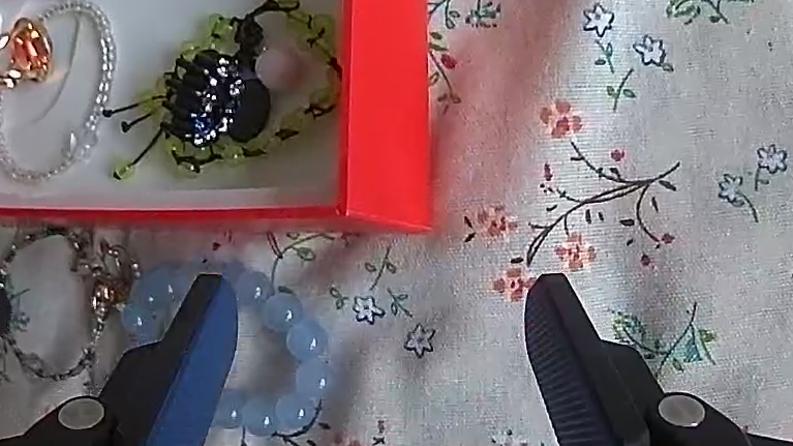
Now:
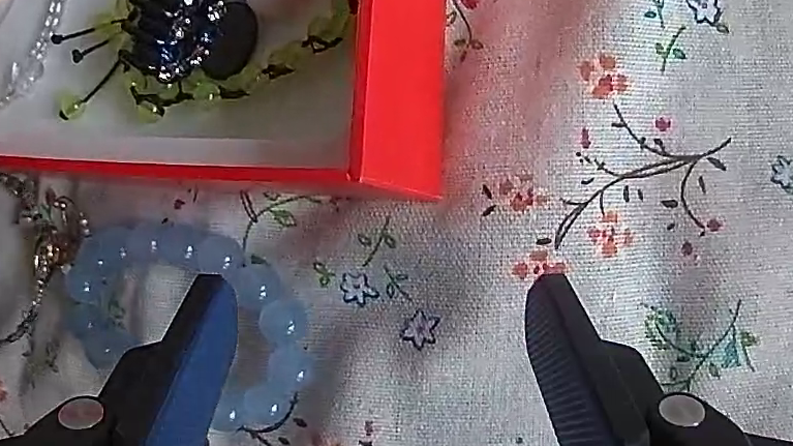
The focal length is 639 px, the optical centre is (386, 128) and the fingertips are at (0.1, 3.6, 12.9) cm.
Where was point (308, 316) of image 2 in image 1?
[328, 335]
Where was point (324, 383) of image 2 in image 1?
[342, 390]
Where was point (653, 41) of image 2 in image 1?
[605, 85]
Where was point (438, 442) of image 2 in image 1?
[440, 436]
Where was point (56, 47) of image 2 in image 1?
[107, 119]
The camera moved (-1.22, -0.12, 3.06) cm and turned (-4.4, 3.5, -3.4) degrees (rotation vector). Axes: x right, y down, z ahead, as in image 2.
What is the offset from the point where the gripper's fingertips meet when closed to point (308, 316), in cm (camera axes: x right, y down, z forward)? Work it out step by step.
In image 1: (328, 335)
Lens distortion: small
Corrected for the turn = (328, 335) rotated by (4.4, -3.5, 3.4) degrees = (279, 279)
Shift in y = 279 - 316 = -37 px
Pixels from centre = 279 - 128 = 151 px
Depth = (focal length · move down - pixels from centre · move ahead) / shift = (639 · (-0.12) - 151 · 3.06) / (-37) = (-76.68 - 462.06) / (-37) = -538.74 / (-37) = 14.6 cm
Right of the camera ≈ -1.8 cm
Down from the camera ≈ 4.5 cm
From the fingertips = (right, down, depth) - fingertips = (-1.8, 4.5, 14.6) - (0.1, 3.6, 12.9) = (-1.9, 0.9, 1.7) cm
Between the fingers? maybe
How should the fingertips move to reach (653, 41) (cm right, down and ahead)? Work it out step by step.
In image 1: (605, 85)
Lens distortion: too large to triangulate
Estimated depth ≈ 14.2 cm
Right of the camera ≈ 6.4 cm
Down from the camera ≈ -2.1 cm
From the fingertips = (right, down, depth) - fingertips = (6.4, -2.1, 14.2) - (0.1, 3.6, 12.9) = (6.3, -5.7, 1.3) cm
Between the fingers? no
